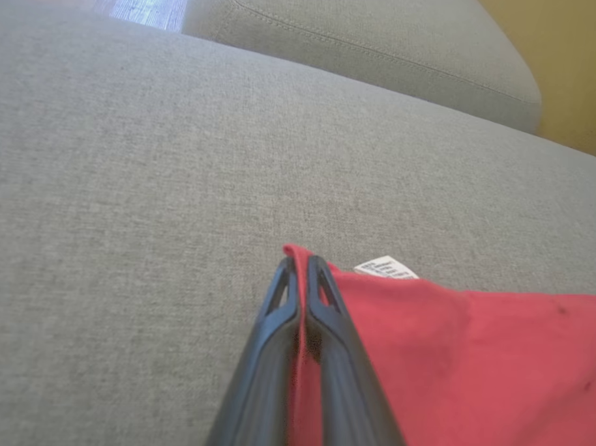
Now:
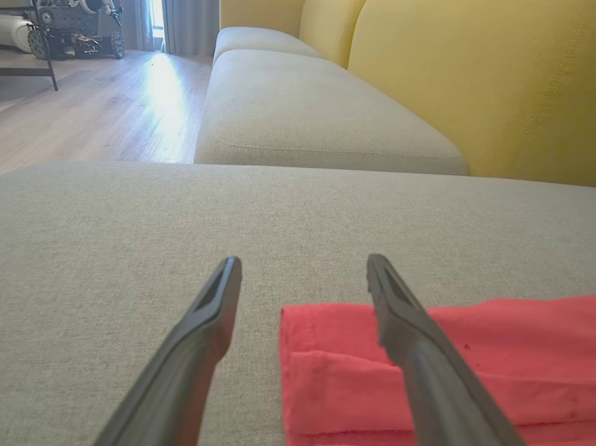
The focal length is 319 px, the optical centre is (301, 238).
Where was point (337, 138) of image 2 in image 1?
[406, 37]
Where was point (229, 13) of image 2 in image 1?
out of view
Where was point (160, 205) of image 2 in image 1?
[134, 143]
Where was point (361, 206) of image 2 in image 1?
[481, 203]
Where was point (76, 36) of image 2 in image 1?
out of view
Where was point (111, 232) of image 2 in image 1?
[21, 215]
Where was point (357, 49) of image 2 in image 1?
out of view
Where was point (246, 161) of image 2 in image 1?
[270, 43]
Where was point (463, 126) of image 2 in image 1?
[553, 61]
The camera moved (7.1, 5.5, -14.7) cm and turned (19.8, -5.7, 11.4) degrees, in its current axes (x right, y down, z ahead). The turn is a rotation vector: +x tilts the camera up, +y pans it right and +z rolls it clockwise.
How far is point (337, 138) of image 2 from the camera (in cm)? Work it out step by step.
In image 1: (406, 37)
Lens distortion: small
With the camera's turn undone = (406, 37) rotated by (-19.8, 5.7, -11.4) degrees = (397, 147)
Parallax in x = 397 - 337 = 60 px
Pixels from centre = 397 - 301 = 96 px
Depth = (focal length · move right - pixels from centre · move ahead) / parallax = (319 · 7.1 - 96 · (-14.7)) / 60 = (2264.9 - (-1411.2)) / 60 = 3676.1 / 60 = 61.3 cm
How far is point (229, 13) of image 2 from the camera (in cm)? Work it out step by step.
In image 1: out of view, so can't triangulate
Estimated depth ≈ 243.3 cm
